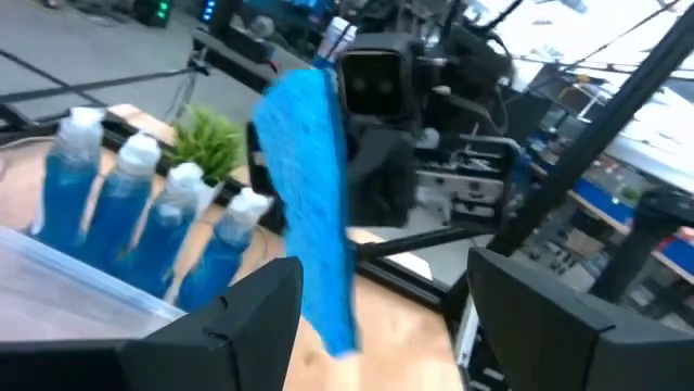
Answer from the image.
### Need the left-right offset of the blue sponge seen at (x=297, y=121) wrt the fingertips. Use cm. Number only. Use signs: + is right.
-3.0

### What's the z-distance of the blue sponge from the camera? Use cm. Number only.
13.3

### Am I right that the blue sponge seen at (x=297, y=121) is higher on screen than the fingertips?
yes

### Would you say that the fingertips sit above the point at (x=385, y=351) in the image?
yes

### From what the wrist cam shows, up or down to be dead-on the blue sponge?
up

